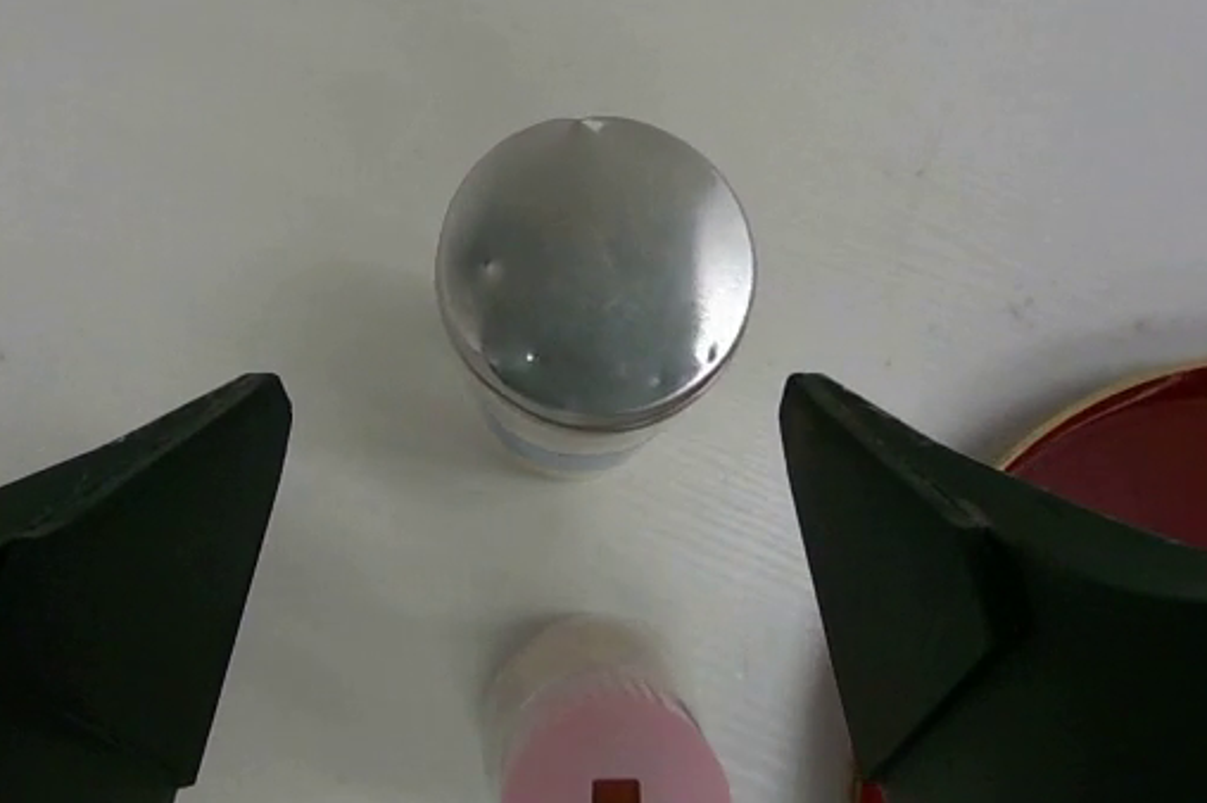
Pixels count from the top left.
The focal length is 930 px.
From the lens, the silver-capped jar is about 166 mm away.
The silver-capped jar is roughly 58 mm across.
